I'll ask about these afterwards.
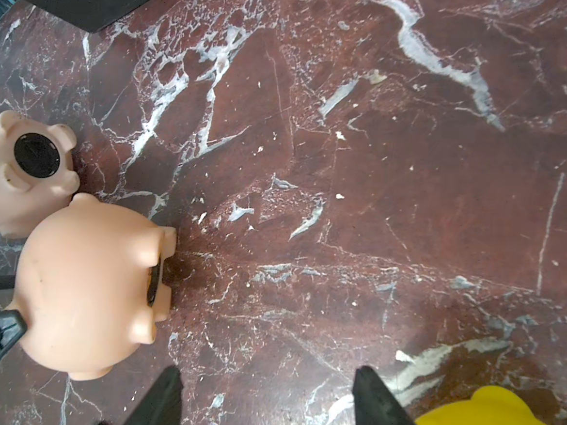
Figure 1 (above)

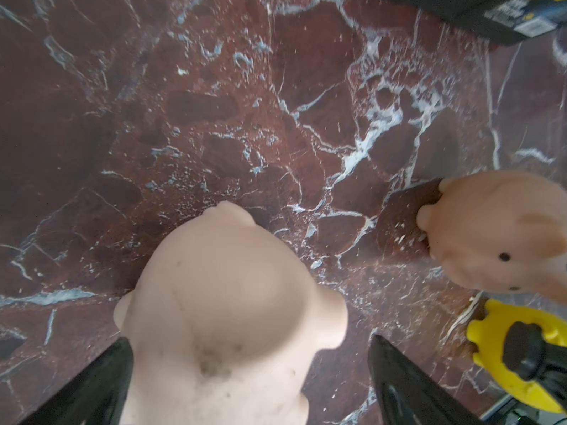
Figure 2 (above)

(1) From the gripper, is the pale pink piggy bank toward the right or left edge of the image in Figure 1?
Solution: left
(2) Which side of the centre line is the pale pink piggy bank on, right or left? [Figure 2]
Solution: right
